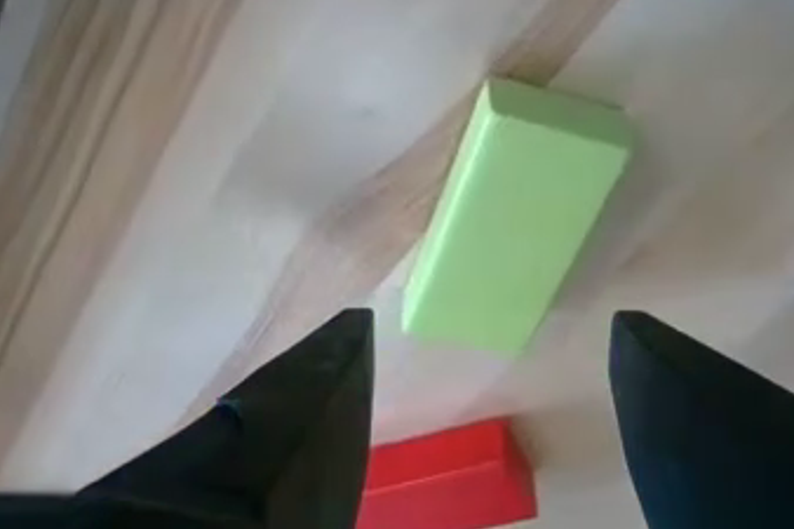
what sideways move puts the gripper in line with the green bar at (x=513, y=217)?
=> 0.5 centimetres right
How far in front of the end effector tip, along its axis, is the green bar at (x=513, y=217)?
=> 4.7 centimetres
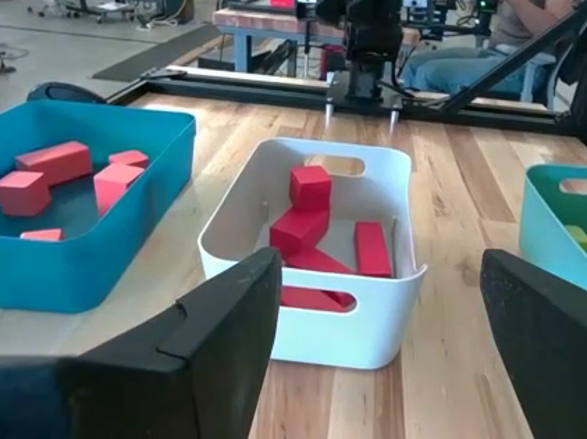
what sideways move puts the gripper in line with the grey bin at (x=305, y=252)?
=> 4.7 centimetres left
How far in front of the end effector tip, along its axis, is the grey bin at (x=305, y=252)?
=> 23.4 centimetres
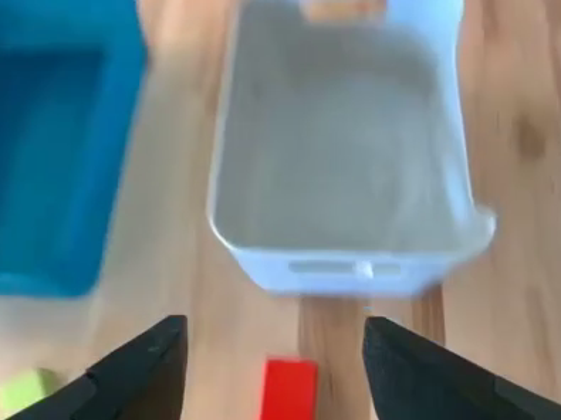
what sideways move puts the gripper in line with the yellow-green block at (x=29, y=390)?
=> 14.3 centimetres left
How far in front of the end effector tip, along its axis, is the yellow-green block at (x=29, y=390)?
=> 14.3 centimetres
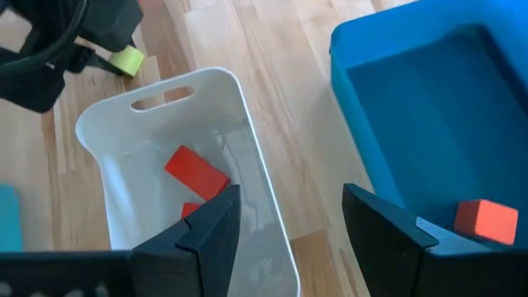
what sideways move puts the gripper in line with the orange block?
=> 17.0 centimetres right
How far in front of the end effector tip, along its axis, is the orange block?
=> 8.8 centimetres
